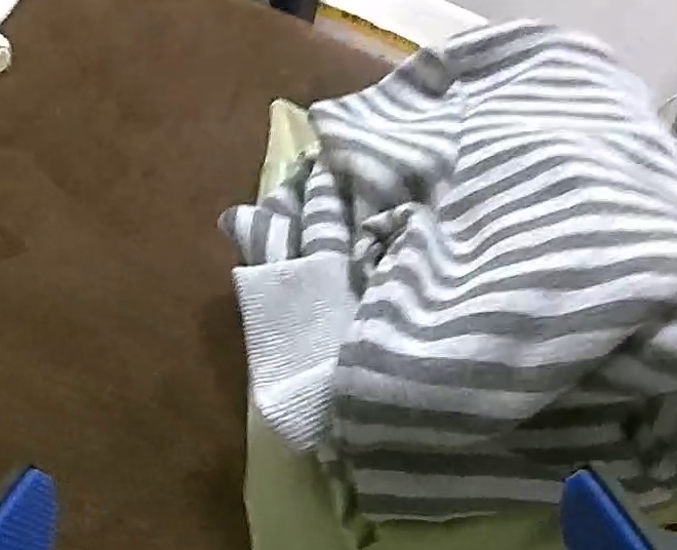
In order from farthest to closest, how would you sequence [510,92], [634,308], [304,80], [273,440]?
[304,80] → [510,92] → [273,440] → [634,308]

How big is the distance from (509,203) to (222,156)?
250mm

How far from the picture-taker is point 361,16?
4.366 feet

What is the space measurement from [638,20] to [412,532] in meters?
1.430

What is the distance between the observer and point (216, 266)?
381mm

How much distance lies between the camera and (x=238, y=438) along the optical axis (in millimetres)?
304

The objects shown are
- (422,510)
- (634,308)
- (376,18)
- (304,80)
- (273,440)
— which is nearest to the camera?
(634,308)

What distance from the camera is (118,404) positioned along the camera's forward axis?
30.4 centimetres

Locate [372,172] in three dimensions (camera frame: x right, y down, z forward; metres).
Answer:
(0.018, -0.052, 0.322)

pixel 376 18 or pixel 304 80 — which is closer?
pixel 304 80

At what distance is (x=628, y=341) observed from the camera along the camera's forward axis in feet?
0.674

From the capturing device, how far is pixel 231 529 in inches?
10.73

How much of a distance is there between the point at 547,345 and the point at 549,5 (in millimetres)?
1452

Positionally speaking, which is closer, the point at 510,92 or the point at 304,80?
the point at 510,92

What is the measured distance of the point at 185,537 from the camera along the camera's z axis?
10.38 inches

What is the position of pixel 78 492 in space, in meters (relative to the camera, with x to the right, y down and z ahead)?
(-0.121, 0.101, 0.266)

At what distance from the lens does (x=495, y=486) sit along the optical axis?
0.238m

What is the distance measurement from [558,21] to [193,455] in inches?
57.68

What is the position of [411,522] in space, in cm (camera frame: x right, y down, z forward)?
(3.1, 10.3, 24.9)

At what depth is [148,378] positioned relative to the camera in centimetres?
31.8

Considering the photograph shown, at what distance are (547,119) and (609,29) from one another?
1282 millimetres

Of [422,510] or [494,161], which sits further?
[494,161]

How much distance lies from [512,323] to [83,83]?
438mm
